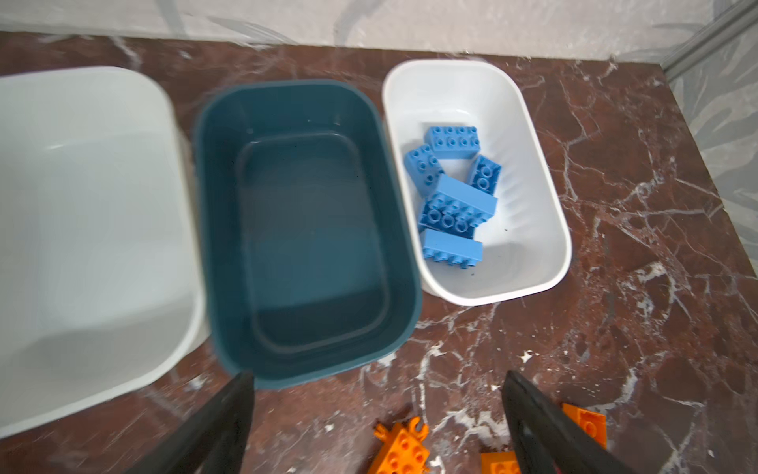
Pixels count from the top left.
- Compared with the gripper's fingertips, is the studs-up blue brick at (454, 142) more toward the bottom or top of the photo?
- top
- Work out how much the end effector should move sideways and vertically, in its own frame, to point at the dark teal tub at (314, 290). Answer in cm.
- 6.1 centimetres left, 7.8 centimetres down
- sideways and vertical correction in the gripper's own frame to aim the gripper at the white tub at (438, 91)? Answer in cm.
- 7.8 centimetres right, 8.9 centimetres up
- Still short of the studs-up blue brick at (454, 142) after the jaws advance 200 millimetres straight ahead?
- yes
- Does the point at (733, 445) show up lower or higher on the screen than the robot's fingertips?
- lower
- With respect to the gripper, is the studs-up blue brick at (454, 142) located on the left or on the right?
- right
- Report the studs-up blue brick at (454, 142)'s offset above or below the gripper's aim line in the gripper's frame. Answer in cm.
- 3.8 centimetres up
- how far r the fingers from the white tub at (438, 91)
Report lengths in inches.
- 12.7 inches
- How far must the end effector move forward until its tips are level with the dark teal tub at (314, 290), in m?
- 0.156 metres
